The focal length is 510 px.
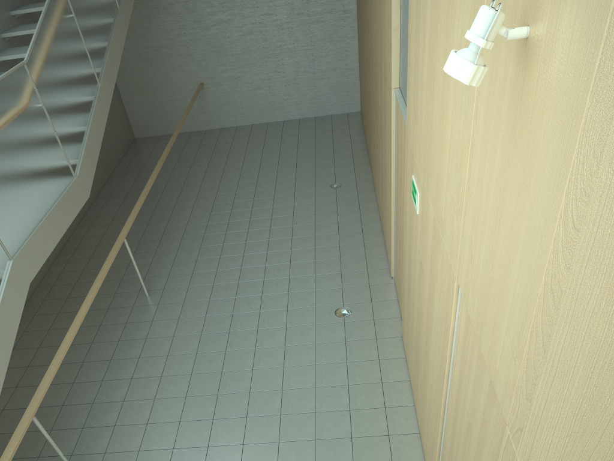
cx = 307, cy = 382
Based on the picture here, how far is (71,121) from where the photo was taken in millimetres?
5101

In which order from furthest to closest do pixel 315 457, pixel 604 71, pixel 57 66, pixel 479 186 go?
1. pixel 57 66
2. pixel 315 457
3. pixel 479 186
4. pixel 604 71

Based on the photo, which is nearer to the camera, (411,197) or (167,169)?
(411,197)

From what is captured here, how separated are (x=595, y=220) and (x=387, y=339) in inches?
167

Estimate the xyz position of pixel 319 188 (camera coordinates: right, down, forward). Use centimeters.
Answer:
(20, -304, 798)

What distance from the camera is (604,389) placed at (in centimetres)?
111

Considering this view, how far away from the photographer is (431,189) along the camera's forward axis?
302 centimetres

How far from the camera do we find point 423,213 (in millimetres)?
3363

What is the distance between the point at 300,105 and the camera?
10.2 meters

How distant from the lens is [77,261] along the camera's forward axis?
726cm

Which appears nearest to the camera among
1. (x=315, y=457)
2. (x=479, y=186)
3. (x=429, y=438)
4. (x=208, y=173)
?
(x=479, y=186)

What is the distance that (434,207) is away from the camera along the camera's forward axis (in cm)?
296

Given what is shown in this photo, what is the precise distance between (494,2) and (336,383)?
3.75 meters

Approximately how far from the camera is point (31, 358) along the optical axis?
19.0ft

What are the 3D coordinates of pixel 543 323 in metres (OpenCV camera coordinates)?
(0.66, -0.17, 1.43)

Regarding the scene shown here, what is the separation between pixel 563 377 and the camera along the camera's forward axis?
1318 millimetres

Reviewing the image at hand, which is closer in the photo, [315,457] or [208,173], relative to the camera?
[315,457]

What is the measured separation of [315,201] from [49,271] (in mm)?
3966

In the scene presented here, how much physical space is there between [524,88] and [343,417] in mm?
3416

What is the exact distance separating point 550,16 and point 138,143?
10765mm

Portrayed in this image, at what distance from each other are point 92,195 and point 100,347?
4.17 meters

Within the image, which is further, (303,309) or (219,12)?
(219,12)

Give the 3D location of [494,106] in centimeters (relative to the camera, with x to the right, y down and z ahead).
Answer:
(63, -93, 172)
